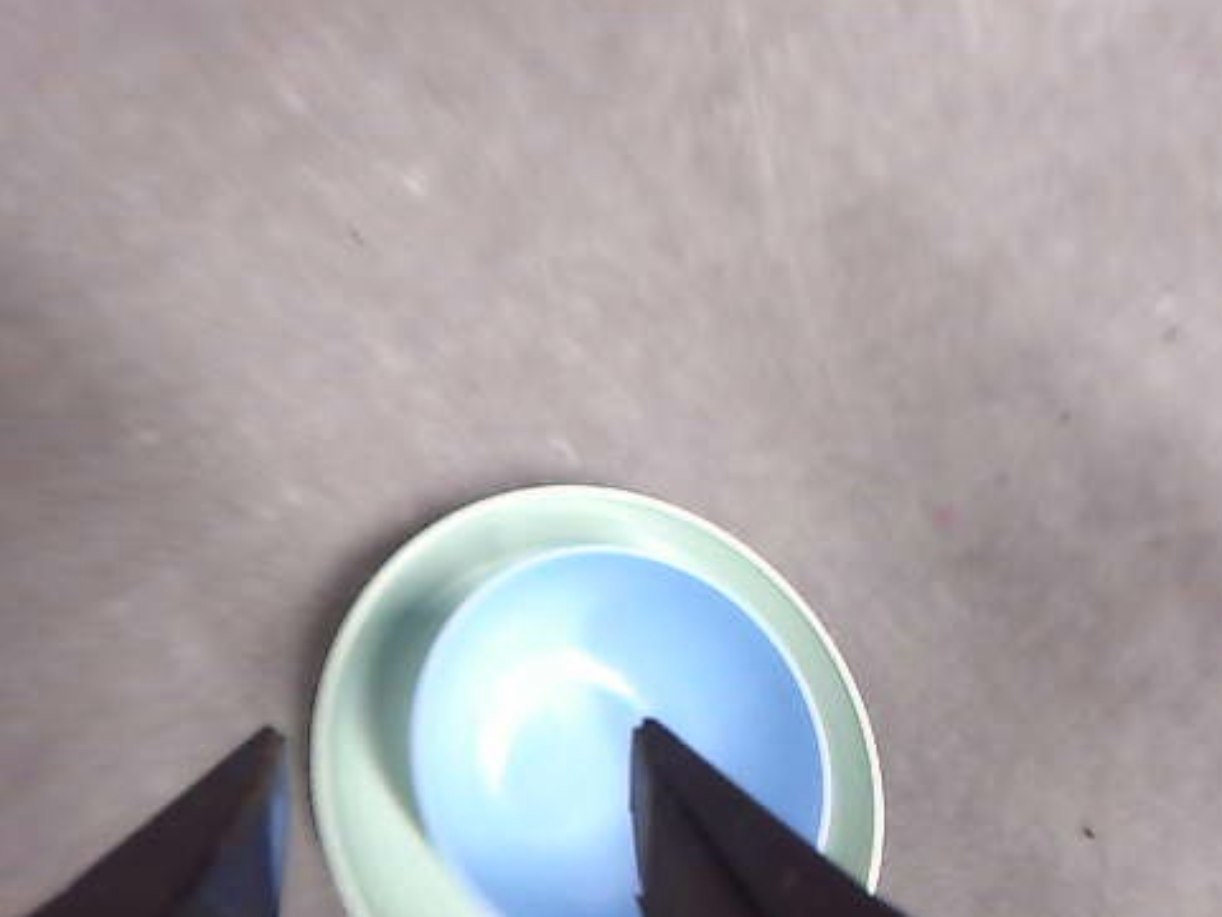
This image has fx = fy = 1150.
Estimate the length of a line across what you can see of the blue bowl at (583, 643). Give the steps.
Physical size: about 12.9 cm
Opposite edges: (454, 868), (761, 626)
Size in the image = sqrt((761 - 454)^2 + (868 - 626)^2) = 391 px
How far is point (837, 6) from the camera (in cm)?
61.0
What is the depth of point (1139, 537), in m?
0.510
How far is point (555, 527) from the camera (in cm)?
43.3
